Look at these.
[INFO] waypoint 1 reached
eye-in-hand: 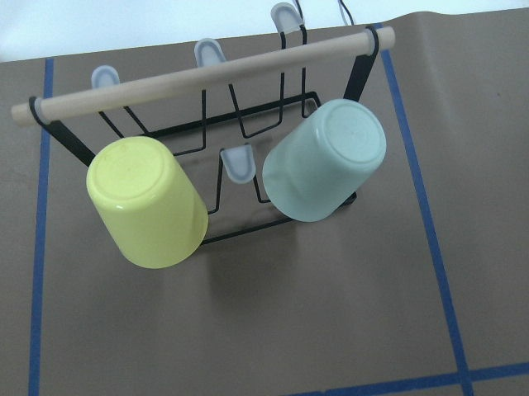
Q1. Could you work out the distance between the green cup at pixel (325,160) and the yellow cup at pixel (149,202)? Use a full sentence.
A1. As the crow flies, the green cup at pixel (325,160) to the yellow cup at pixel (149,202) is 11.0 cm.

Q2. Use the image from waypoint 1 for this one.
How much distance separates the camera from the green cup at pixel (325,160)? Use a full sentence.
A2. Looking through the camera, the green cup at pixel (325,160) is about 23.7 cm away.

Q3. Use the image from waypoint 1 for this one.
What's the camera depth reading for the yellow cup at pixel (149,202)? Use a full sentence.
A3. The yellow cup at pixel (149,202) lies at roughly 23.1 cm from the camera.

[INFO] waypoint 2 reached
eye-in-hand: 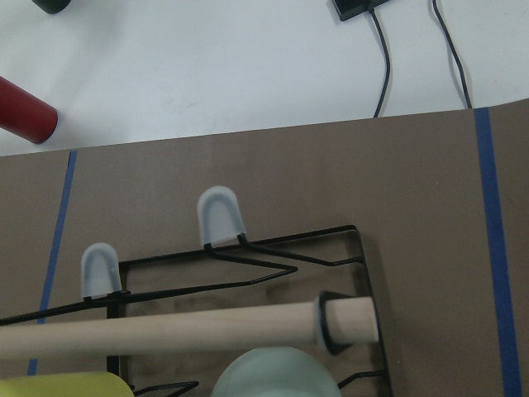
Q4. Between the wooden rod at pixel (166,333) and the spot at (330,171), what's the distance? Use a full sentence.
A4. As the crow flies, the wooden rod at pixel (166,333) to the spot at (330,171) is 21.9 cm.

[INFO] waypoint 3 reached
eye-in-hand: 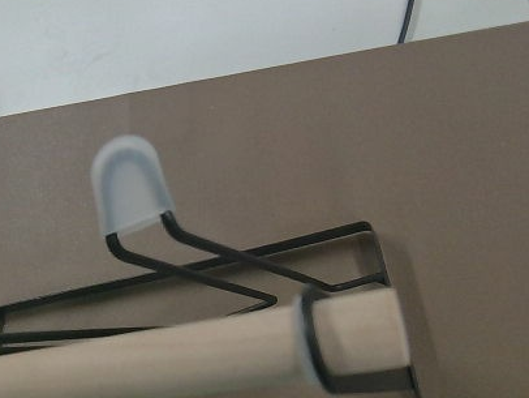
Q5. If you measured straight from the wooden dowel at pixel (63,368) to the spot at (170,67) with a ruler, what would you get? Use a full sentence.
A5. Going straight from the wooden dowel at pixel (63,368) to the spot at (170,67) covers 38.8 cm.

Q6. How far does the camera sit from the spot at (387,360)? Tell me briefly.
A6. The spot at (387,360) is at a depth of 10.8 cm.

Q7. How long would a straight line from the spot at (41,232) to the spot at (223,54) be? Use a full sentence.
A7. The distance of the spot at (41,232) from the spot at (223,54) is about 20.4 cm.

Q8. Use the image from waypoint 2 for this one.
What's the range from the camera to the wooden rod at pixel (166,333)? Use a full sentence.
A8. Judging by eye, the wooden rod at pixel (166,333) is 13.8 cm from the camera.

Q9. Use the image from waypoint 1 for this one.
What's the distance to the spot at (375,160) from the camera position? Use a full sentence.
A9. The camera is separated from the spot at (375,160) by 23.5 cm.

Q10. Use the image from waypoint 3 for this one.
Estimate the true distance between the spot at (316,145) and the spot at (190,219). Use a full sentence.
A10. distance from the spot at (316,145) to the spot at (190,219) is roughly 7.7 cm

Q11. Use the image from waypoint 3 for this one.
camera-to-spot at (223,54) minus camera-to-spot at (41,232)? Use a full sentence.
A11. From the camera, the spot at (223,54) is more distant than the spot at (41,232) by 12.1 cm.

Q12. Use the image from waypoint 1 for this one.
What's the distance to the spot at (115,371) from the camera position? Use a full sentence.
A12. The spot at (115,371) appears at a camera distance of 37.7 cm.

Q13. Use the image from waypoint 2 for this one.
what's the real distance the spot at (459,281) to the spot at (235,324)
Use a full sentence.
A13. The real-world distance between the spot at (459,281) and the spot at (235,324) is approximately 20.5 cm.

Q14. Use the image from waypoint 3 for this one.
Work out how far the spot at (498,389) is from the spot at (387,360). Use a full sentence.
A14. The spot at (498,389) and the spot at (387,360) sit about 17.7 cm from each other.

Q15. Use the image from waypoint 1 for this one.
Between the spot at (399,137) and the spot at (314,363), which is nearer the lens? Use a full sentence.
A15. Checking the spot at (314,363) against the spot at (399,137), the one with less depth is the spot at (314,363).

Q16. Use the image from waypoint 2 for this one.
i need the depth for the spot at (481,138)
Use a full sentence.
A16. From the lens, the spot at (481,138) is about 29.1 cm away.

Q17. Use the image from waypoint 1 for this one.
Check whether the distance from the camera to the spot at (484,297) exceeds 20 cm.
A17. Yes

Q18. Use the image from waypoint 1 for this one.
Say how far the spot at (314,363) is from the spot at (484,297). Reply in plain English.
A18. Straight-line distance, the spot at (314,363) to the spot at (484,297): 18.3 cm.

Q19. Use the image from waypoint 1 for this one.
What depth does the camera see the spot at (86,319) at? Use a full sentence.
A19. Looking through the camera, the spot at (86,319) is about 39.2 cm away.

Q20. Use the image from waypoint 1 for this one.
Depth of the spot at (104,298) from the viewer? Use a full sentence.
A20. Looking through the camera, the spot at (104,298) is about 39.7 cm away.

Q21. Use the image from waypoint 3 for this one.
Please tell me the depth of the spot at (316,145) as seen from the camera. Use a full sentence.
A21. The image puts the spot at (316,145) at a depth of 31.4 cm.

